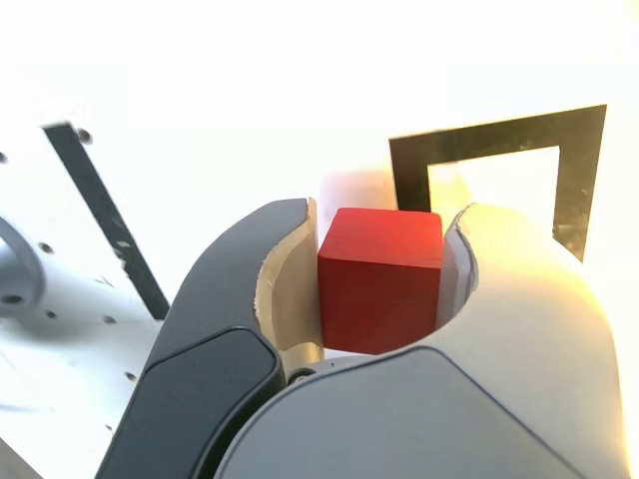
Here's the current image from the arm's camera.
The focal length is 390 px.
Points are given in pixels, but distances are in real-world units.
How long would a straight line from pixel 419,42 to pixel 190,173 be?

About 5.4 inches

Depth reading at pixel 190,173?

About 8.8 inches

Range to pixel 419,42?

About 6.7 inches

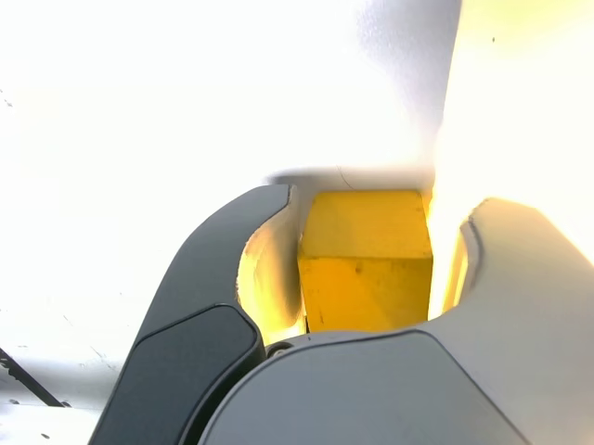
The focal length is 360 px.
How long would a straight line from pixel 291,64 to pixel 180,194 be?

About 2.9 inches

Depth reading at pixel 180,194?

About 6.2 inches

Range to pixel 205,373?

About 2.5 inches

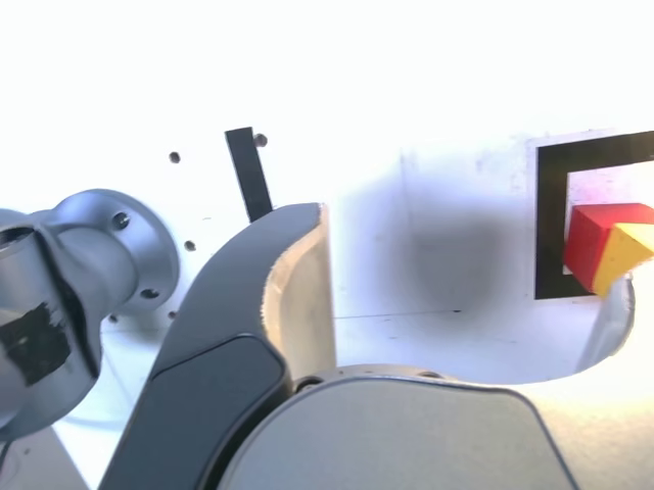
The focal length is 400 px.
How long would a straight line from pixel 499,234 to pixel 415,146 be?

About 3.2 inches

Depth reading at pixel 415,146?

About 9.8 inches

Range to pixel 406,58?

About 9.0 inches

